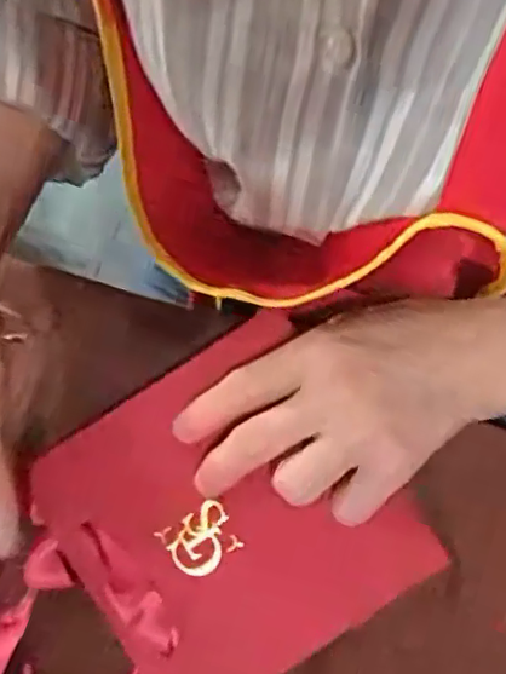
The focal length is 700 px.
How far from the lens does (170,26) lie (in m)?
0.218

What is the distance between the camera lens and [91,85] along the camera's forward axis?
0.359m

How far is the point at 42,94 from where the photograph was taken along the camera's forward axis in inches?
13.44

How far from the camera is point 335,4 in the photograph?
0.645 ft

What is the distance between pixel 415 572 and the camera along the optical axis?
28.4 centimetres

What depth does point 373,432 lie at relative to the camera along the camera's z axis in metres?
0.268

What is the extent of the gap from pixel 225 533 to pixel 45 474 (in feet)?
0.275

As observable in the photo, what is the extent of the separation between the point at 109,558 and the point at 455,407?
0.526ft

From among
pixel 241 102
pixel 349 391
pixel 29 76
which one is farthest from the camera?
pixel 29 76

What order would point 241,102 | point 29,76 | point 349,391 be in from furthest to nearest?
point 29,76
point 349,391
point 241,102

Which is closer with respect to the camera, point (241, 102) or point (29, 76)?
point (241, 102)

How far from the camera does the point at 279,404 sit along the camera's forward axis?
0.924 feet

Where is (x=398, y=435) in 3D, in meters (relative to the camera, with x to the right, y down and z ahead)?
(0.058, 0.039, 0.268)

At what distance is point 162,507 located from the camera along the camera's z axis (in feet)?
1.018

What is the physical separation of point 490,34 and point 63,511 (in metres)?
0.246

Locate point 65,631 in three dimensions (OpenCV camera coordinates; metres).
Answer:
(-0.085, 0.137, 0.320)

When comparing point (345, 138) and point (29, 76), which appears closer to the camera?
point (345, 138)

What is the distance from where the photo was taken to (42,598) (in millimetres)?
322

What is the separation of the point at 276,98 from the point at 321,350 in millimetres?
101

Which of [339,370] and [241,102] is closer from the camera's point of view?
[241,102]

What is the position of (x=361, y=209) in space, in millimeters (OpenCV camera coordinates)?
(37, -41, 239)

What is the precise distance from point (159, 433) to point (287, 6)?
0.601 feet

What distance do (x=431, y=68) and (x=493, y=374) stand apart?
0.409 ft
